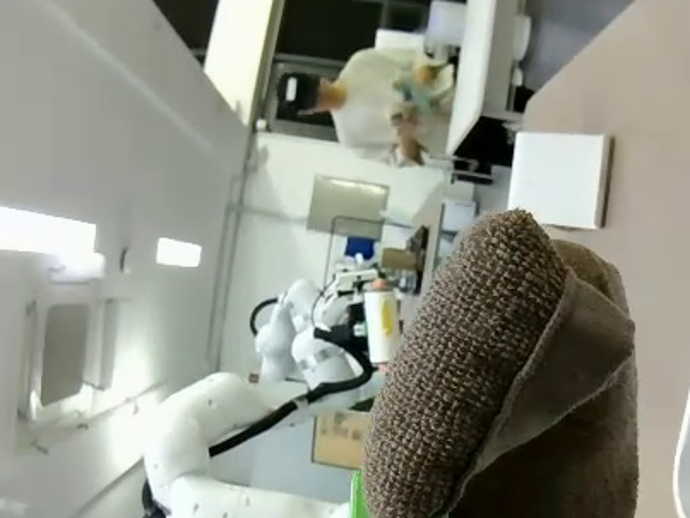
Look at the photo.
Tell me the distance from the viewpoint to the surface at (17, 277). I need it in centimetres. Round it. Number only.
247
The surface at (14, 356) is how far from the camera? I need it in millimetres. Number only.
2470
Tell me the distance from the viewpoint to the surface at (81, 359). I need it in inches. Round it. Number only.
122
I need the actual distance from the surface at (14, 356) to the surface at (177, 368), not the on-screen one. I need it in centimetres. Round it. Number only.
221
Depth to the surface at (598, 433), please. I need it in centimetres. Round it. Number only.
14
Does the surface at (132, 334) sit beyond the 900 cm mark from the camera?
No
